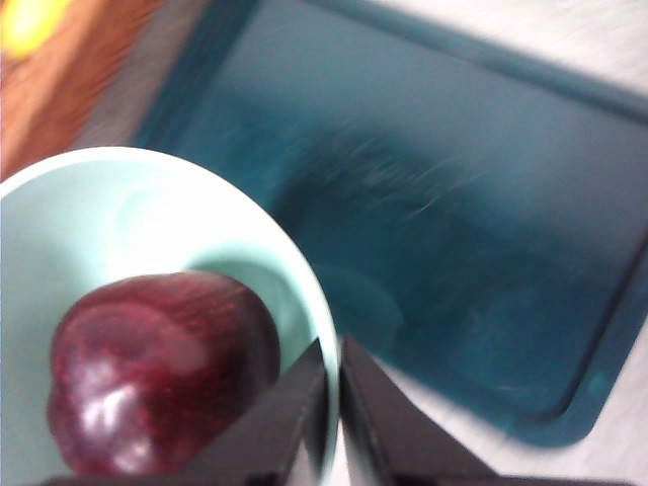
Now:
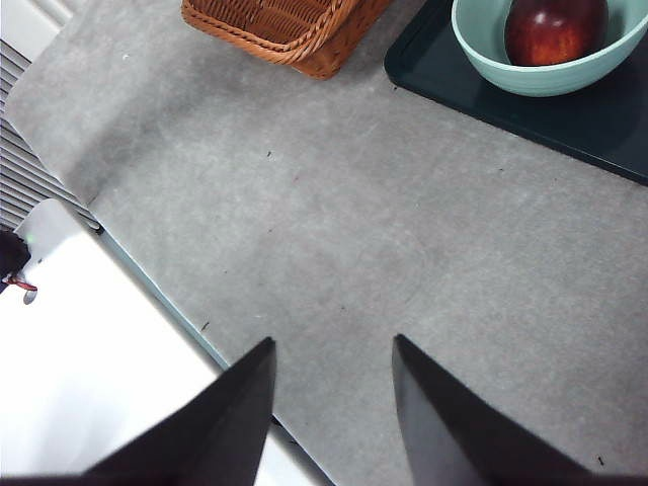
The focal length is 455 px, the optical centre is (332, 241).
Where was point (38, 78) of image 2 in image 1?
out of view
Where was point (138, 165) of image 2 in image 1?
out of view
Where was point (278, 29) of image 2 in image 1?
out of view
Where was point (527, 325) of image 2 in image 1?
out of view
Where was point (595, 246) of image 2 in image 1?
out of view
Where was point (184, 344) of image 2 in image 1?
out of view
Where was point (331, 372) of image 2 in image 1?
out of view
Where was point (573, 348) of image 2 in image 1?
out of view
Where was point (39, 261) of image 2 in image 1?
out of view
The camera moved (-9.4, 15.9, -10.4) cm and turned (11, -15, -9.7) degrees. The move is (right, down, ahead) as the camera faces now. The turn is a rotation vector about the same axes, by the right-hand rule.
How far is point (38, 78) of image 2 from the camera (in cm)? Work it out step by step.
Same point in image 1: out of view, so can't triangulate
Depth by eye ≈ 64.3 cm
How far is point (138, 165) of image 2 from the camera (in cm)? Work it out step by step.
Same point in image 1: out of view, so can't triangulate
Depth by eye ≈ 47.5 cm
